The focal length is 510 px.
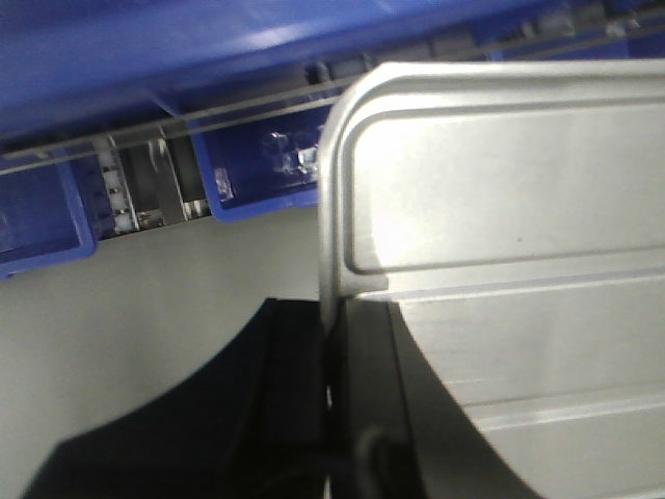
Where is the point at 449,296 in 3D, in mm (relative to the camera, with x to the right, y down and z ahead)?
(34, 18, 134)

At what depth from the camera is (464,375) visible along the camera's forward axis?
0.467ft

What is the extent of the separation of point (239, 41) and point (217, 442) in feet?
0.310

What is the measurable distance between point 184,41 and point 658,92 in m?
0.120

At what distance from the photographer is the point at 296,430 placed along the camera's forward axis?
74mm

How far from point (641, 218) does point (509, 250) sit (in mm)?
40

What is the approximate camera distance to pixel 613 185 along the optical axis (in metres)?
0.137

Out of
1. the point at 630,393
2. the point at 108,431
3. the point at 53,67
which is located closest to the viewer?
the point at 108,431

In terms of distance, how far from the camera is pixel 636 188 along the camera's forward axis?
139 mm

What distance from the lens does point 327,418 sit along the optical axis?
81 millimetres

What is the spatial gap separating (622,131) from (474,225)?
47 millimetres

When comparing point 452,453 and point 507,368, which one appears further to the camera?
point 507,368

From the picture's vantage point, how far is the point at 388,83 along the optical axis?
11.7cm

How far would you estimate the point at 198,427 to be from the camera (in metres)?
0.065

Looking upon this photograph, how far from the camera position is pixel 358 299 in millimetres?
118

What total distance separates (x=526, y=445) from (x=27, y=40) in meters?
0.175

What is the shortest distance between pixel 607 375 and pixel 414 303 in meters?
0.072

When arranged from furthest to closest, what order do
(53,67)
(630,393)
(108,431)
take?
(630,393)
(53,67)
(108,431)

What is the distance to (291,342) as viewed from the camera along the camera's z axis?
0.317 feet

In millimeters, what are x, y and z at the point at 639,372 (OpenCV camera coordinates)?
(98, 45, 159)

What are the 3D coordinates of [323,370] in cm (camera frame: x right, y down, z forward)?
(0.1, 2.5, 9.0)

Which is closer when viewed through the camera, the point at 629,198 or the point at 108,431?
the point at 108,431

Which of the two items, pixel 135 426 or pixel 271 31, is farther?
pixel 271 31
